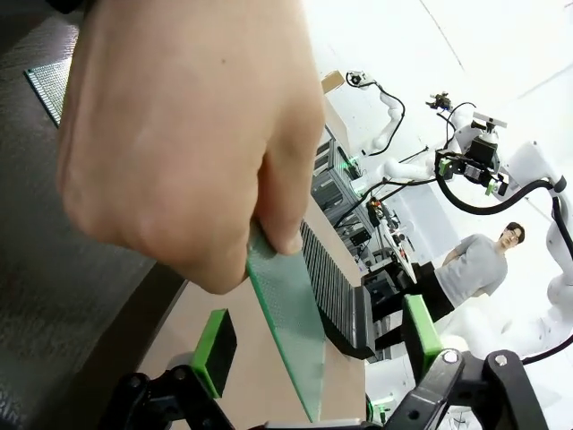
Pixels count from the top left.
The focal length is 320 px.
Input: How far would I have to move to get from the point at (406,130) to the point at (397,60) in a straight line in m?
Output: 0.848 m
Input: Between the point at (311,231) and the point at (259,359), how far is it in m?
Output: 0.326 m
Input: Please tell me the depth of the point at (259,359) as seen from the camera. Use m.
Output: 0.346 m
